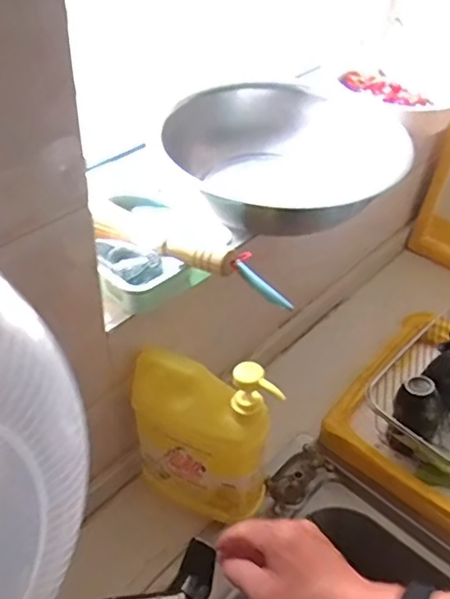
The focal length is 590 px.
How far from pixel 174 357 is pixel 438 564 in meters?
0.438

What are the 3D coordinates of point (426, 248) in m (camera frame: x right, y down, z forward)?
(0.395, -0.100, 1.149)

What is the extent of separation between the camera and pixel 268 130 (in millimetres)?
822

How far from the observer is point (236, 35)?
4.181 ft

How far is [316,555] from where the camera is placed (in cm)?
49.0

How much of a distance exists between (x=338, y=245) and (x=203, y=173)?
1.386 ft

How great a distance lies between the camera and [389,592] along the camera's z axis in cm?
45.9

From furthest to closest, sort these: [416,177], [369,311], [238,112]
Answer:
[369,311] > [416,177] > [238,112]

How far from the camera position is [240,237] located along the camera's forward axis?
0.701m

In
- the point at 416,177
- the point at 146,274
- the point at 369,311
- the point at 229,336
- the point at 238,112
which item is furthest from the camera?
the point at 369,311

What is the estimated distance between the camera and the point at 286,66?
4.139ft

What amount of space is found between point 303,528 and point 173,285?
0.859ft

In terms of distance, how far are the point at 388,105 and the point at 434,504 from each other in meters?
0.601

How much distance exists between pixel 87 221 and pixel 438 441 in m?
0.583

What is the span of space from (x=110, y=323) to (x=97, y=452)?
7.85 inches

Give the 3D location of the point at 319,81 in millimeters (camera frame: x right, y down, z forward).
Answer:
(157, -360, 982)

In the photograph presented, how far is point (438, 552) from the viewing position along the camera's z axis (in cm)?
72.2

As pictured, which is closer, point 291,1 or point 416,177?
point 416,177

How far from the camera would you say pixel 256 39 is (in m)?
1.261

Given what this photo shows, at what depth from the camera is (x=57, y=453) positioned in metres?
0.146

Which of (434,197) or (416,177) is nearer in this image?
(416,177)

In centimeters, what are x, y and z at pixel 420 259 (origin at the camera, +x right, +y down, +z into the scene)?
(37.5, -7.6, 112.3)

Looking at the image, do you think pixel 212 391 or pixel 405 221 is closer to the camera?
pixel 212 391
